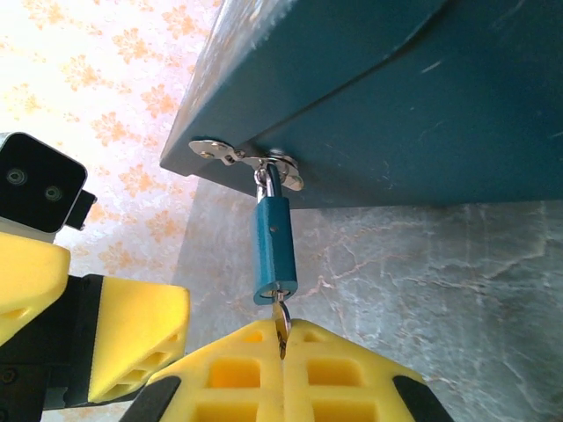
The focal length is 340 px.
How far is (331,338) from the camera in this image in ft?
0.259

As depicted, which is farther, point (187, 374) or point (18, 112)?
point (18, 112)

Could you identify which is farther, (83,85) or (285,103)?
(83,85)

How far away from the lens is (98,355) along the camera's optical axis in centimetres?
15.3

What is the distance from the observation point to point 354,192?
12.8cm

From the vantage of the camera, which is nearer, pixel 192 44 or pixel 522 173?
pixel 522 173

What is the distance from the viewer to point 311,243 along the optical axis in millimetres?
195

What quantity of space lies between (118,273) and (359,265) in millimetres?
564

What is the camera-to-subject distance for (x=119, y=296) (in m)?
0.163

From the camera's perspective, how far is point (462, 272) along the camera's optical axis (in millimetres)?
107

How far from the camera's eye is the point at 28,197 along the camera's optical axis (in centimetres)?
16.9

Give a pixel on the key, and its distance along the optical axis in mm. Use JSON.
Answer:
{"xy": [281, 318], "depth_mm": 87}

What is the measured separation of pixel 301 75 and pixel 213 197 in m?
0.398

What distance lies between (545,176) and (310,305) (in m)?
0.129

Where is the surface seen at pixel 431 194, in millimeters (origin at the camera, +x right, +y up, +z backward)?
(45, 4, -106)

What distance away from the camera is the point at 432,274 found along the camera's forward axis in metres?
0.116

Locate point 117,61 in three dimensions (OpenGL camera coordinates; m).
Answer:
(-0.276, 0.241, -0.562)

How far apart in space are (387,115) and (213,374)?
0.062 m
